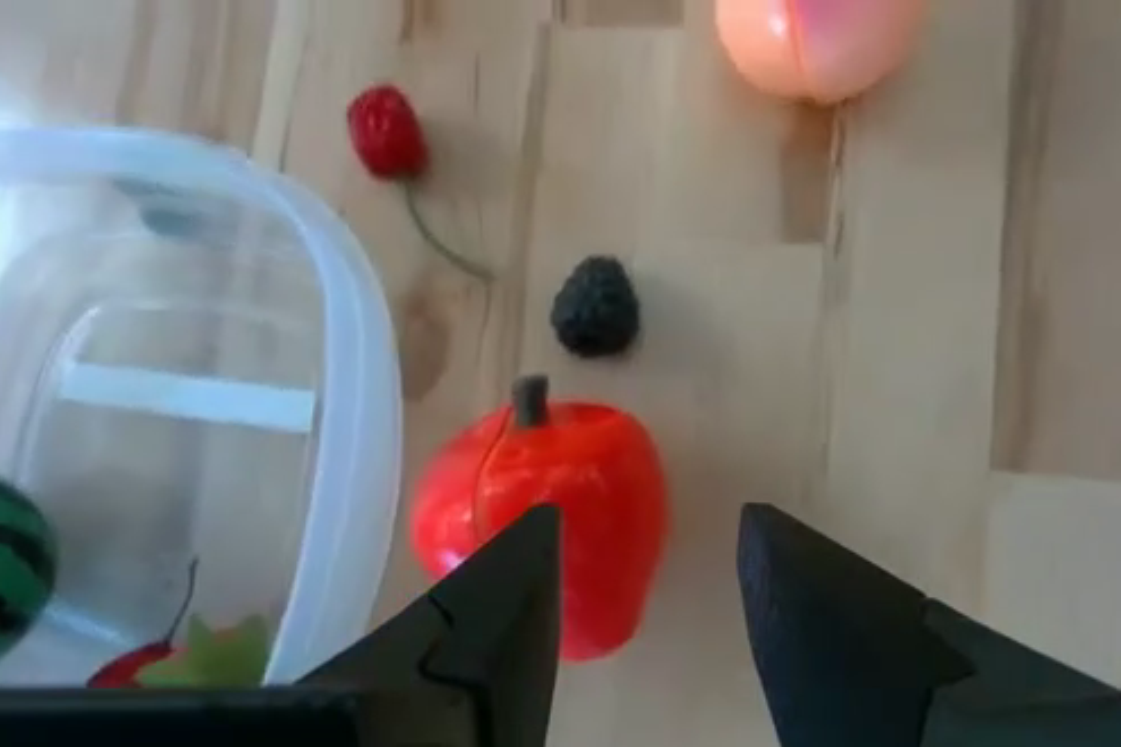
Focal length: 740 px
| farthest of the blackberry at (594,308) and the red tomato at (562,453) | the blackberry |
| the blackberry at (594,308) width across | 2.2 centimetres |
| distance the red tomato at (562,453) to the blackberry at (594,308) | 5.9 centimetres |
